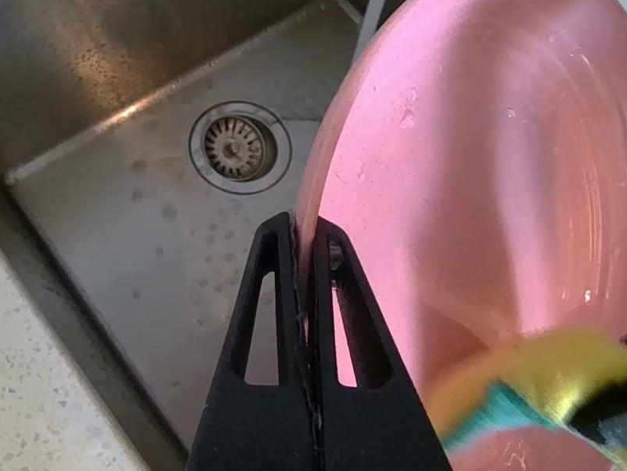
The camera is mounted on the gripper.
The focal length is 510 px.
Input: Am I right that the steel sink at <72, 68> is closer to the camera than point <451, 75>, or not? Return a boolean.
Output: false
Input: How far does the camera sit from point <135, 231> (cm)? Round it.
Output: 52cm.
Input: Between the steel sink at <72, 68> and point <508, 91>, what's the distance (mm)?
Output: roughly 409mm
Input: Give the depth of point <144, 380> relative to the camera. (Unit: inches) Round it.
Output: 19in from the camera.
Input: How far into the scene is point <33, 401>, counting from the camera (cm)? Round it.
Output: I'd estimate 26cm.
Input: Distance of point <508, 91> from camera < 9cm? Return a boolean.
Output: false
